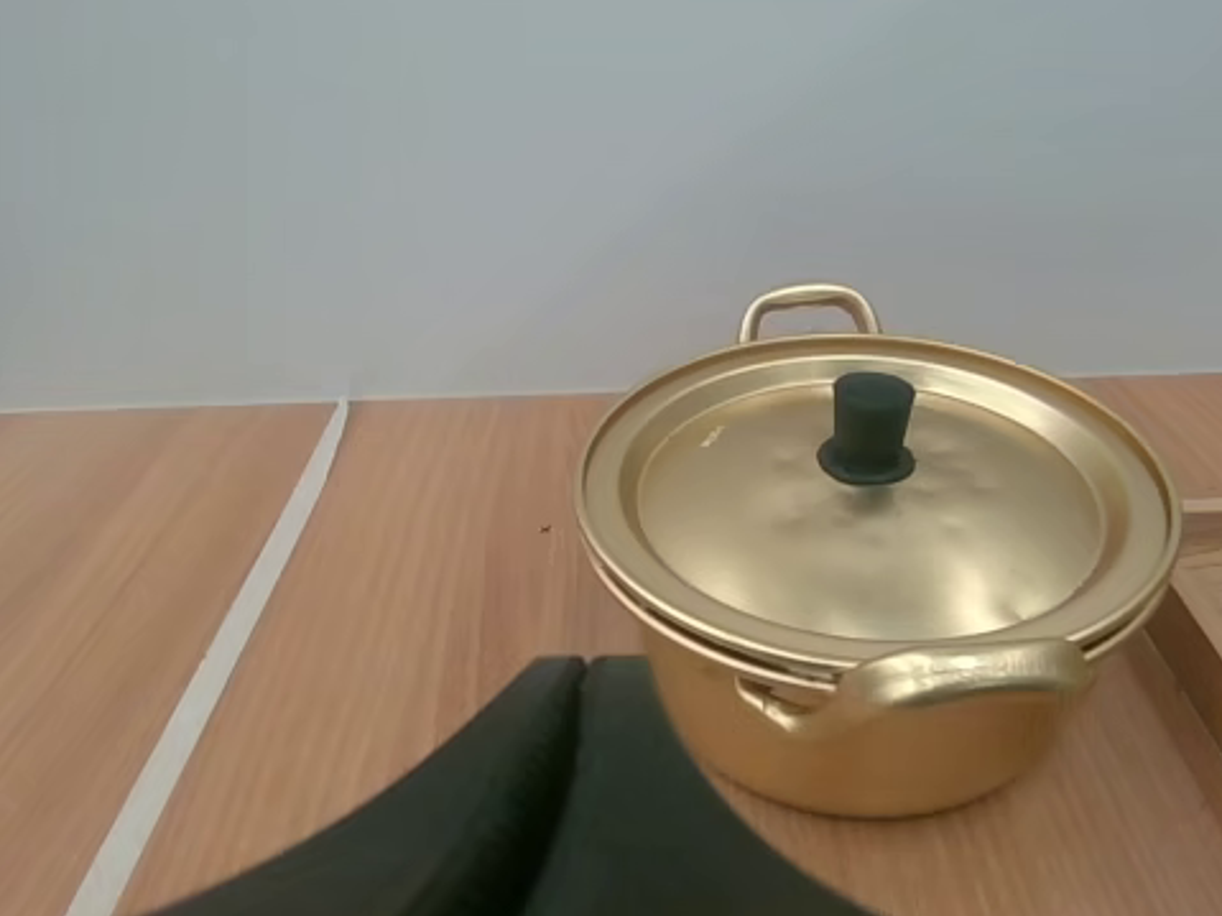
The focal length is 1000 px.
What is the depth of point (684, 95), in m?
0.424
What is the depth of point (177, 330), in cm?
46.9
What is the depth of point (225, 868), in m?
0.260
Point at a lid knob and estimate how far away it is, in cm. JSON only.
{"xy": [861, 455], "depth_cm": 27.7}
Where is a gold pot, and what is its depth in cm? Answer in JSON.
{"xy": [878, 544], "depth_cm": 25.7}
